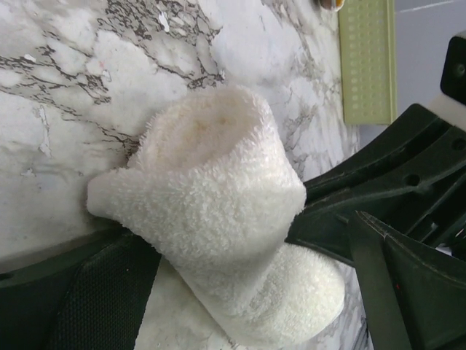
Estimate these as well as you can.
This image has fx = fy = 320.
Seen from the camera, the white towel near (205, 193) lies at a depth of 11cm.
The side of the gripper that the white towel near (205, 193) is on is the left.
